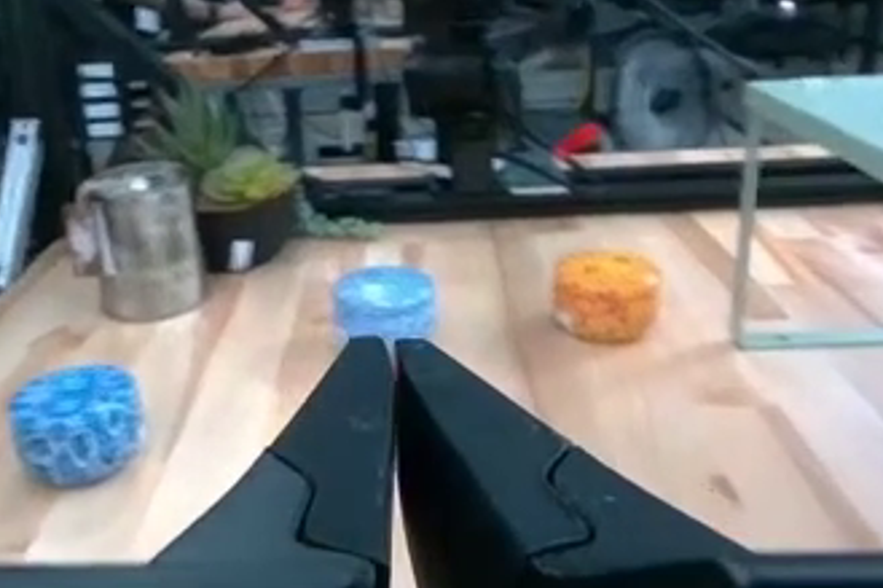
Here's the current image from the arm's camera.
**Question:** In the real world, how wide is the blue holder at (x=73, y=406)?
[1] 0.118 m [2] 0.488 m [3] 0.058 m [4] 0.240 m
**Answer:** 3

**Question:** How far away does the small green plant at (x=253, y=175) sit from the point where this was shot?
[1] 0.441 m [2] 0.662 m
**Answer:** 2

**Question:** I'd like the distance from the camera to the blue holder at (x=73, y=406).
[1] 0.413 m [2] 0.100 m [3] 0.203 m
**Answer:** 1

